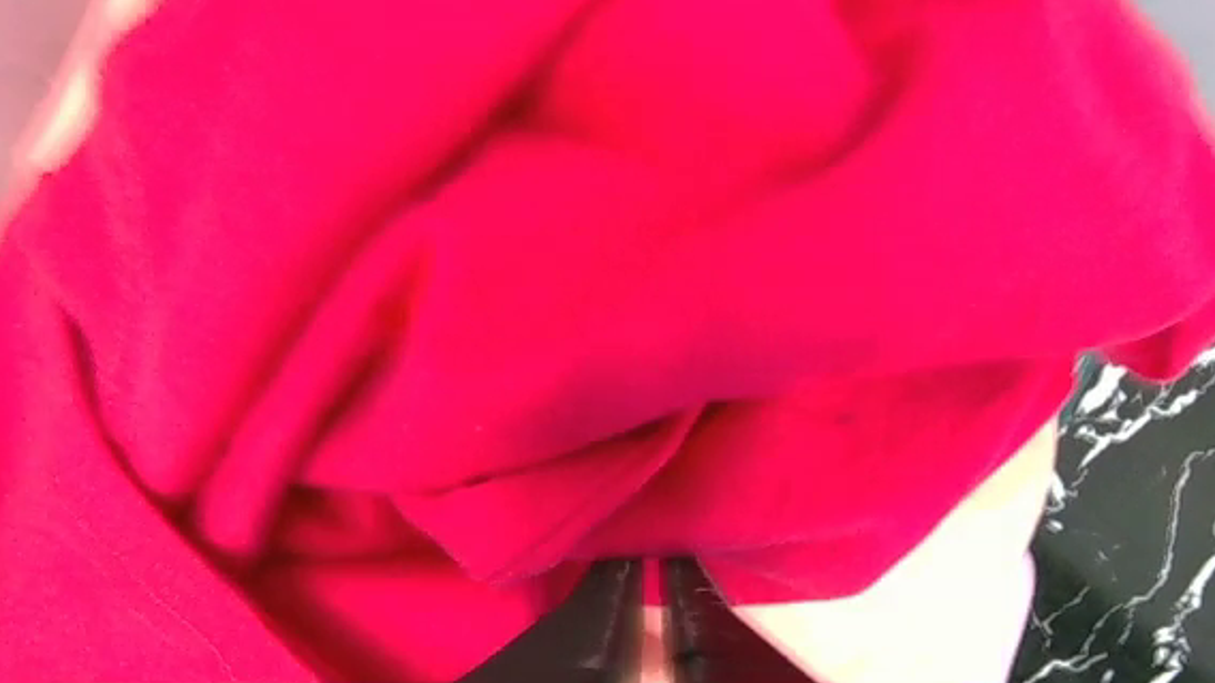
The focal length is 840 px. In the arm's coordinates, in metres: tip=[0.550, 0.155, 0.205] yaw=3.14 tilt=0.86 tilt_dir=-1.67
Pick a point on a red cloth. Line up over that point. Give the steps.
Red cloth: at (460, 264)
Where the gripper would land: (651, 557)
Gap right in the image: about -0.028 m
Gap up in the image: about 0.043 m
Image right, in the arm's axes = (cos(yaw), sin(yaw)) = (cos(3.14), sin(3.14)) = (-1.000, 0.002)
Image up, in the arm's axes = (-sin(yaw), cos(yaw)) = (-0.002, -1.000)
Move = gap right * image right + gap up * image up = -0.028 * (-1.000, 0.002) + 0.043 * (-0.002, -1.000) = (0.028, -0.043) m
New position = tip + move = (0.550, 0.155) + (0.028, -0.043) = (0.578, 0.112) m
Distance to move = sqrt(0.028^2 + (-0.043)^2) = 0.051 m
Lined up before the move (within 0.02 m)? 0.051 >= 0.02, so no
